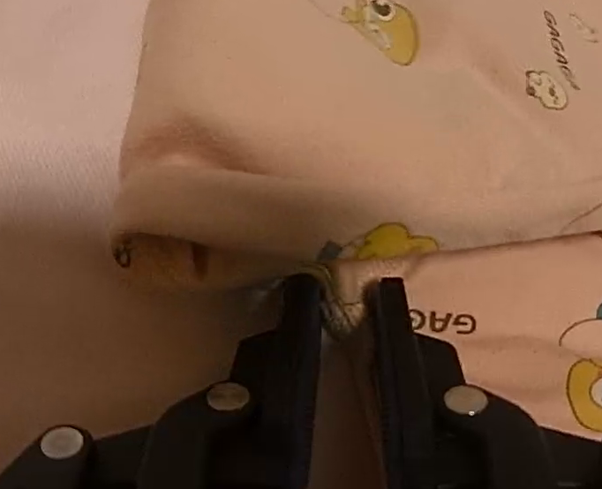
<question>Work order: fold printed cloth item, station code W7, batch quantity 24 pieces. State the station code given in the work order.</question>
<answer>The station code is W7.</answer>
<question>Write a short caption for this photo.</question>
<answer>Black gripper pinching printed peach fabric</answer>
<question>Looking at this photo, what's the depth of the spot at 498,12? Roughly is fine.</question>
<answer>0.15 meters</answer>
<question>Is the spot at 521,17 further back in the scene than the spot at 347,143?</question>
<answer>yes</answer>
<question>How far off is the point seen at 439,75 from whoever took this picture? Roughly is fine.</question>
<answer>0.14 meters</answer>
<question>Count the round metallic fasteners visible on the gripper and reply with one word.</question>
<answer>Three</answer>
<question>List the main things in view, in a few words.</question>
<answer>Patterned cloth, black gripper jaws, plain pale surface</answer>
<question>For this image, determine the depth of the spot at 416,372. Roughly is fine.</question>
<answer>0.09 meters</answer>
